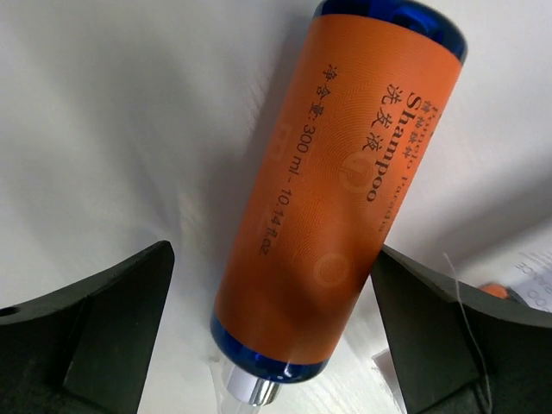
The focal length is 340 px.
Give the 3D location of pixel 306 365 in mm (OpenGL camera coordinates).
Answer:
(11, -58, -125)

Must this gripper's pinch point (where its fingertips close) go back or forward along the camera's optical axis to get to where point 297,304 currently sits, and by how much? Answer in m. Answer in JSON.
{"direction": "back", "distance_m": 0.031}

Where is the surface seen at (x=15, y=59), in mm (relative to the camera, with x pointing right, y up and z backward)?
(-103, 59, -131)

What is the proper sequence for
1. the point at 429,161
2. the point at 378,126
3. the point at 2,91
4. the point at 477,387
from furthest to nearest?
the point at 429,161
the point at 2,91
the point at 378,126
the point at 477,387

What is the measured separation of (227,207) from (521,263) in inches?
5.22

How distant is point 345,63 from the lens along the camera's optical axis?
0.102 m

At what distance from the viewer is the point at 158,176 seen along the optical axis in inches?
5.91

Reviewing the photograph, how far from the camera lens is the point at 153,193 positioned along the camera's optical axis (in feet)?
0.499

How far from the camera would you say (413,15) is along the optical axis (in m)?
0.096

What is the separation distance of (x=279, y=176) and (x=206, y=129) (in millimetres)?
50

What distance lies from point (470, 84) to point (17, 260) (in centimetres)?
22.5

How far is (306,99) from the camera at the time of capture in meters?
0.110

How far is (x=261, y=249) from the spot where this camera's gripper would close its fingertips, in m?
0.029

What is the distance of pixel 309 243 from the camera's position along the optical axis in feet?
0.372

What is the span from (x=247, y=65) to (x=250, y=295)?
0.094 m

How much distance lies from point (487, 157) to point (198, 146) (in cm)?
14.1

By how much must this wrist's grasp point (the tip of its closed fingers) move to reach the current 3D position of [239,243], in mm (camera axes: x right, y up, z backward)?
(-13, 6, 18)

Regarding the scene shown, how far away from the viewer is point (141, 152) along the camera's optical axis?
14.6cm

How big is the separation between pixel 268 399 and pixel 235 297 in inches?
2.20

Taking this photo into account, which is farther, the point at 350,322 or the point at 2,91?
the point at 350,322

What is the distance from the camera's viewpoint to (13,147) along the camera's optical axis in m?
0.140

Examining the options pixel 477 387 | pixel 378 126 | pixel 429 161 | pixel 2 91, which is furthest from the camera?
pixel 429 161

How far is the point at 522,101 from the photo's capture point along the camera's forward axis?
0.160 m

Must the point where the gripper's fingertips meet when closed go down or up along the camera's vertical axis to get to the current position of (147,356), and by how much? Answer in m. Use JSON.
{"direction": "down", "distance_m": 0.034}

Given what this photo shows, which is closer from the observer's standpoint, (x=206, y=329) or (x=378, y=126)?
(x=378, y=126)

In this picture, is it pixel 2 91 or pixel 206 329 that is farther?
pixel 206 329

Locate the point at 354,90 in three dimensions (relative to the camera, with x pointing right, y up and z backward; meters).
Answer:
(0.023, 0.036, -0.102)
